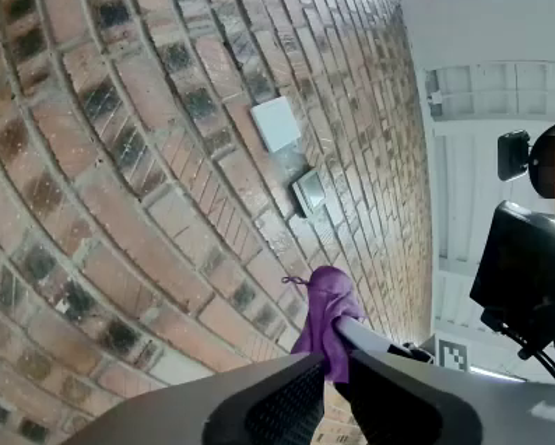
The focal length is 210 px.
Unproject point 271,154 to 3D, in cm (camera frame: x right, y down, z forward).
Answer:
(-1.3, -13.2, 40.9)

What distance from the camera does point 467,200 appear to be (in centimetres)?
129.7

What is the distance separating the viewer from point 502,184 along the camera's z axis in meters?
1.011

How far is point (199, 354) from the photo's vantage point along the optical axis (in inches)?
13.42

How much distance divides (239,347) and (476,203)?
1935 millimetres

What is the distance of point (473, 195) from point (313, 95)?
1661 mm

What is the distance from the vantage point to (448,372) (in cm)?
5.3

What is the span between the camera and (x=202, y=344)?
13.56 inches

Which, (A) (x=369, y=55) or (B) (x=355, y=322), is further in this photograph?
(A) (x=369, y=55)

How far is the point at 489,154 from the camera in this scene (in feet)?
3.269

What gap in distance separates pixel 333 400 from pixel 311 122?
3.106 ft

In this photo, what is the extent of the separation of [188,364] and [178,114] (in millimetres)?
406

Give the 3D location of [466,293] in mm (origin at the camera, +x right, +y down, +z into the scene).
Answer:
(2100, 795, 1699)

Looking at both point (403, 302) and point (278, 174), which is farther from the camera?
point (403, 302)

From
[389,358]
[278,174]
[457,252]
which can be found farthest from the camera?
[457,252]

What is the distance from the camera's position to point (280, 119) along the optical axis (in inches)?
15.92

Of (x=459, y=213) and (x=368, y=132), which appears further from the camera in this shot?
(x=459, y=213)

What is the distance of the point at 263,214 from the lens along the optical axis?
41.0cm

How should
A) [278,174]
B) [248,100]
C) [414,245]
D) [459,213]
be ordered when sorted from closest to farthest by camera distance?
[248,100] → [278,174] → [414,245] → [459,213]

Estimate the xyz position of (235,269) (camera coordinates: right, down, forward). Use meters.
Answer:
(-0.077, 0.083, 0.380)

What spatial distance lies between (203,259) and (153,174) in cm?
14.9

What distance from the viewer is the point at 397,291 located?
37.34 inches

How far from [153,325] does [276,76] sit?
0.492 meters
